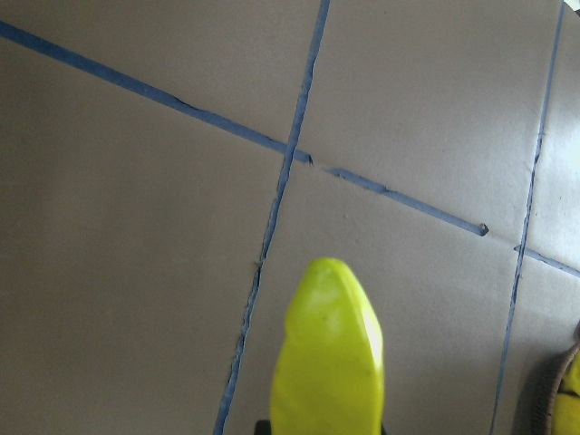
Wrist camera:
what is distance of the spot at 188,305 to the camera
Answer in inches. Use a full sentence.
The depth of the spot at 188,305 is 13.6 in.
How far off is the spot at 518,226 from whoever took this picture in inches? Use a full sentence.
The camera is separated from the spot at 518,226 by 23.2 in.
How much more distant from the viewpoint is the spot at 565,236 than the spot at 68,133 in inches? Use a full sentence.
The spot at 565,236 is farther from the camera than the spot at 68,133 by 14.0 in.
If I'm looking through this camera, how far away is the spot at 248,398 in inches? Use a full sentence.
The z-distance from the camera to the spot at 248,398 is 14.7 in.
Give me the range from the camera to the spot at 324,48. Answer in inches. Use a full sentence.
The distance from the camera to the spot at 324,48 is 16.3 in.
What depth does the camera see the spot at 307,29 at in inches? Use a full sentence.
Along the camera's viewing axis, the spot at 307,29 is 15.9 in out.
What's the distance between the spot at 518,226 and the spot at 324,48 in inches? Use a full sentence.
The spot at 324,48 lies at a distance from the spot at 518,226 of about 14.9 in.
